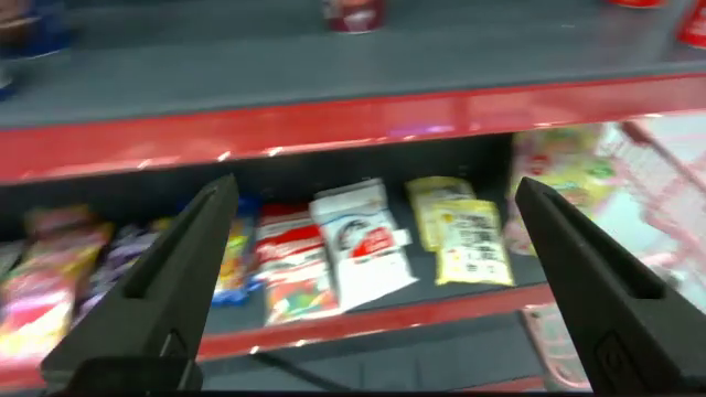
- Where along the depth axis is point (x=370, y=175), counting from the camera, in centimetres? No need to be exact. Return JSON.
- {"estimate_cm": 79}
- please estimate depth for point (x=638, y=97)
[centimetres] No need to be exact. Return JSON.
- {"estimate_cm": 34}
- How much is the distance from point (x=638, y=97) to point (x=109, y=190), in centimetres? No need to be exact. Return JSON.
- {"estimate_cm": 84}
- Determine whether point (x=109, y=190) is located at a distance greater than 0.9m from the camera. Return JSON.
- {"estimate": false}
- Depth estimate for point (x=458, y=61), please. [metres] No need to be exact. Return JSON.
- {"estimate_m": 0.35}
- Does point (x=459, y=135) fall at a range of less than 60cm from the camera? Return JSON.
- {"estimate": true}
